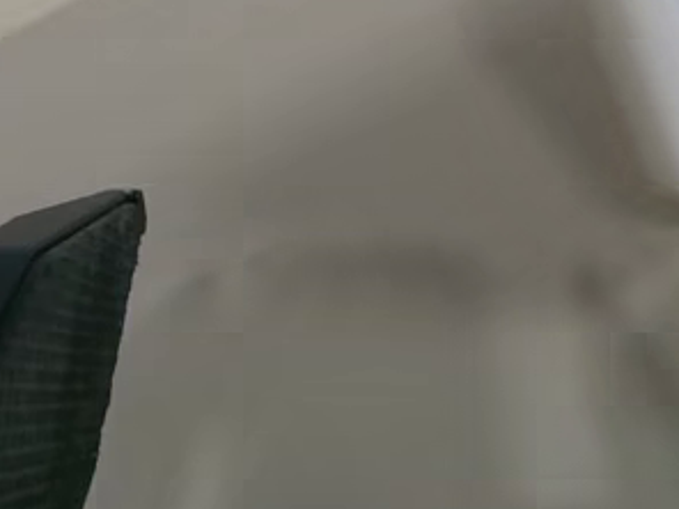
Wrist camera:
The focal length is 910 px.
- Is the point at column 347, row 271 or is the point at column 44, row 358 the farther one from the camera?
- The point at column 347, row 271
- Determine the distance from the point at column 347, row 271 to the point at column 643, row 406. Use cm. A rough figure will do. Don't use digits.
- Five centimetres
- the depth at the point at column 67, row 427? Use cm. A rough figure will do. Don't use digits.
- Eight centimetres
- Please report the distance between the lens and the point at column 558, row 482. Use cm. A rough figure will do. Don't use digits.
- Thirteen centimetres
